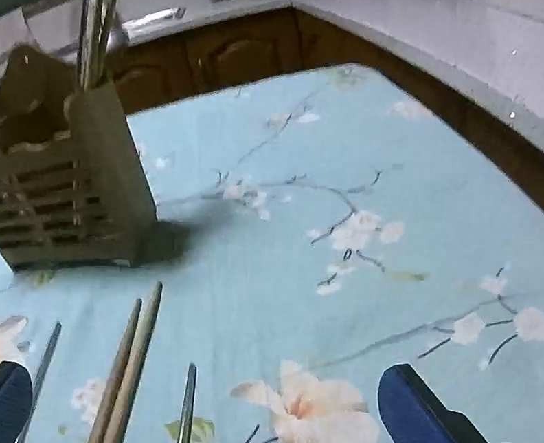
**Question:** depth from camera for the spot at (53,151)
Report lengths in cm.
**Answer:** 25.9 cm

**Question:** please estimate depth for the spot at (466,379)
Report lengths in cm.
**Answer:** 19.1 cm

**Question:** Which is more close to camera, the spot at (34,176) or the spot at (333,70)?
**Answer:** the spot at (34,176)

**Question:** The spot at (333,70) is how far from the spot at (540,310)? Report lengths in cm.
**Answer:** 49.0 cm

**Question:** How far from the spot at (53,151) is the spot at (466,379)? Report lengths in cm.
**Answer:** 28.8 cm

